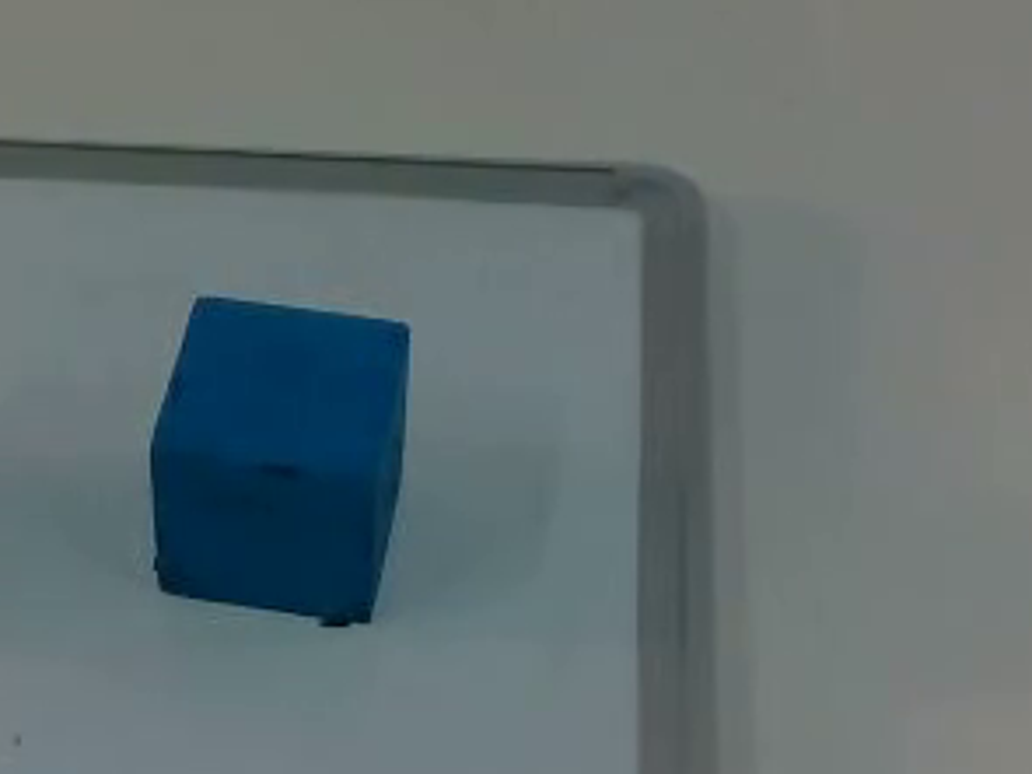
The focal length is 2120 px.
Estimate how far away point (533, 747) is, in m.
0.46
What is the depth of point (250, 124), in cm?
61.2
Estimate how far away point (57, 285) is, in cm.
56.3
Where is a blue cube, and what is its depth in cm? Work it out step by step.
Location: (281, 429)
Opposite edges: (256, 604), (298, 309)
Apparent size = √((298 − 256)² + (604 − 309)²) = 298 px
True size ≈ 6.6 cm
Depth = focal length × true size / apparent size = 2120 × 6.6 / 298 = 47.0 cm
